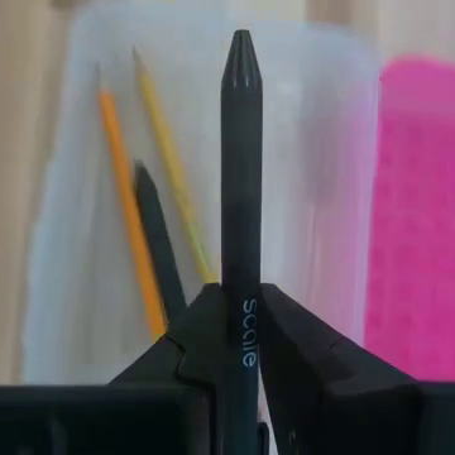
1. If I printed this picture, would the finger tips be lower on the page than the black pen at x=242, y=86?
yes
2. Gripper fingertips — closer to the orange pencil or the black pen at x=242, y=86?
the black pen
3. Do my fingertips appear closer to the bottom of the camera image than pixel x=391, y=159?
yes
